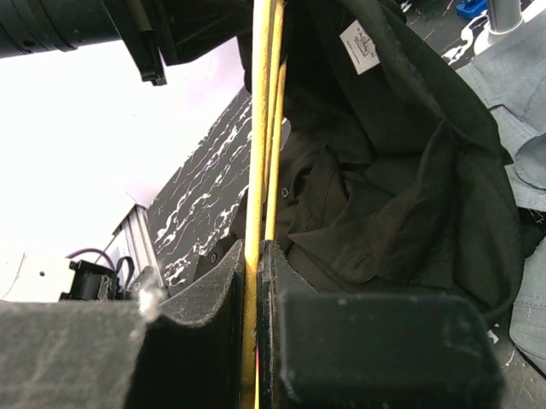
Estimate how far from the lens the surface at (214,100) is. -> 721 mm
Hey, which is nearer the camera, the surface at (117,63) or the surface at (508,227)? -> the surface at (508,227)
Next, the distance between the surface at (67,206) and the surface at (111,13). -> 644 mm
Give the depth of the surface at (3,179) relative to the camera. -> 622 mm
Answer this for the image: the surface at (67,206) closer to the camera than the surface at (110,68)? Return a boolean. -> false
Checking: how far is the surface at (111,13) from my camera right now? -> 171 mm
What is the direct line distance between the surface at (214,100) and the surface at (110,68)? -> 207 mm
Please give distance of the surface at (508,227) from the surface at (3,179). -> 779 mm
